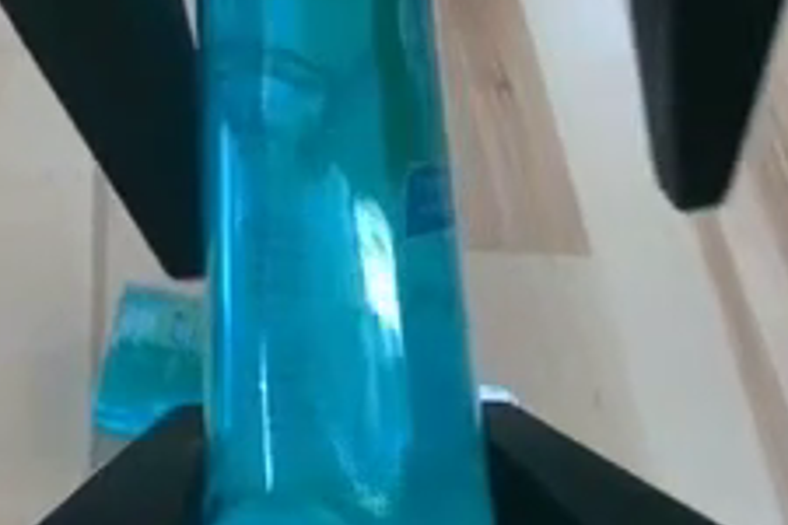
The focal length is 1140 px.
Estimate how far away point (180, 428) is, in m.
0.10
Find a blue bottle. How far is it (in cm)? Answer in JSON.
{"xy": [351, 523], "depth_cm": 8.2}
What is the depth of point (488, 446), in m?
0.10
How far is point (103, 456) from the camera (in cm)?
24.5
